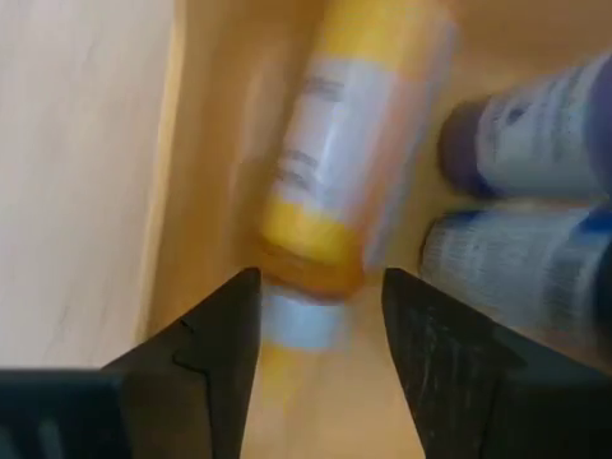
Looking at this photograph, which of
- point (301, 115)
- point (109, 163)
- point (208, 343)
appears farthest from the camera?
point (109, 163)

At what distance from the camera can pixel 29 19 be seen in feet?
0.376

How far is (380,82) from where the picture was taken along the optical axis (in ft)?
0.315

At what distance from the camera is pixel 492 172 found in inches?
4.55

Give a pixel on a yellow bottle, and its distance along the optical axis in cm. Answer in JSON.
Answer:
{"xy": [353, 140], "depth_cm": 9.7}

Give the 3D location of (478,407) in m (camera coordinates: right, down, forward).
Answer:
(0.026, 0.027, 0.065)

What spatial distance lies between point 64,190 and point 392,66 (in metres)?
0.099

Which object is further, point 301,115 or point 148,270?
point 148,270

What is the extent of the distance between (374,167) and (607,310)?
5.3cm

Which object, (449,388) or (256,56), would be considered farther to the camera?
(256,56)

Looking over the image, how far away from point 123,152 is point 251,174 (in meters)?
0.040

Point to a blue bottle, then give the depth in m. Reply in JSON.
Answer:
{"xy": [525, 260], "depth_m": 0.096}

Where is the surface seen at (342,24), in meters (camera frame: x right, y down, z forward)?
(0.008, -0.049, 0.098)

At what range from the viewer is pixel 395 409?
141 mm

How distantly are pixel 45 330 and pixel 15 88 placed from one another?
7.3 centimetres

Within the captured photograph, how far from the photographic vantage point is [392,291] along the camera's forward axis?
99 millimetres

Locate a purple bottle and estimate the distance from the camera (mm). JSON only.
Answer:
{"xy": [565, 109], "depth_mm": 92}

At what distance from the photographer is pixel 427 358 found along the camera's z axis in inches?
3.18

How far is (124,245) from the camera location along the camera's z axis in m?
0.124

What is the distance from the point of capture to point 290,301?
0.104 m
